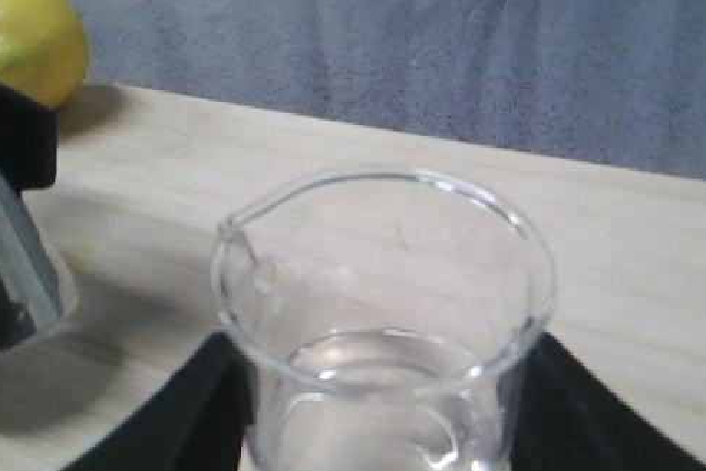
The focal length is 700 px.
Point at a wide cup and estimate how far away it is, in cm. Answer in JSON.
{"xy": [386, 295], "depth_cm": 13.4}
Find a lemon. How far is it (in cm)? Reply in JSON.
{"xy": [29, 43], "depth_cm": 30.4}
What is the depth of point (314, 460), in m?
0.104
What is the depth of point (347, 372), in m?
0.139
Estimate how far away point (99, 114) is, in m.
0.347
